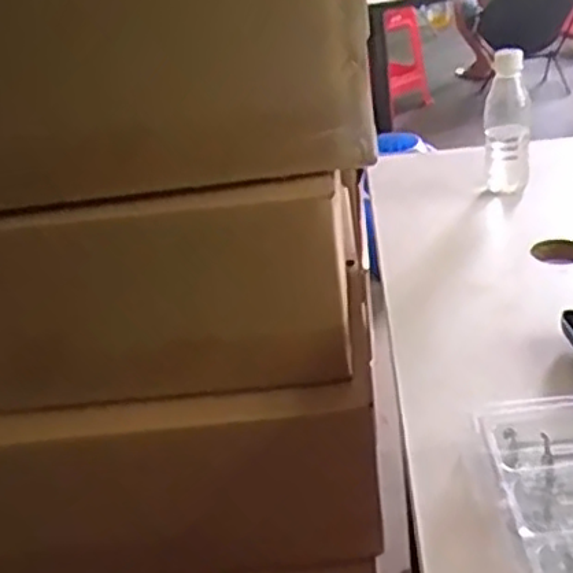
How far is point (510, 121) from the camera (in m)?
0.899
